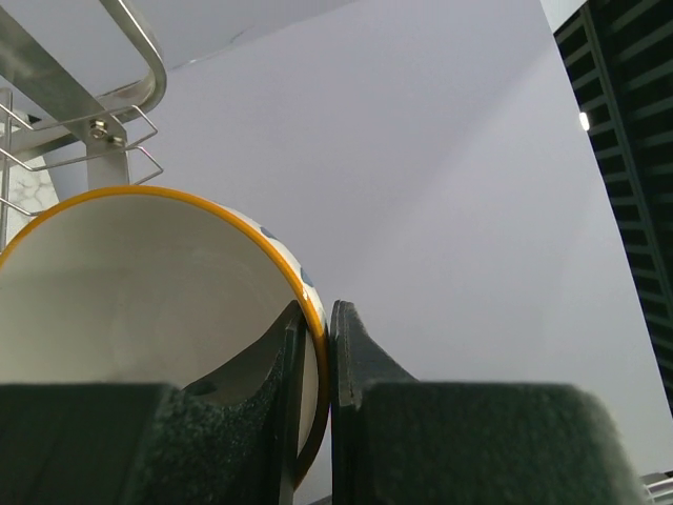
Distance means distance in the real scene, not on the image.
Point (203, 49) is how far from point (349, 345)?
roughly 0.796 m
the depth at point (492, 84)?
roughly 0.730 m
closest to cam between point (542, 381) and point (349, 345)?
point (349, 345)
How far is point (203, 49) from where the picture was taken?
roughly 0.741 m
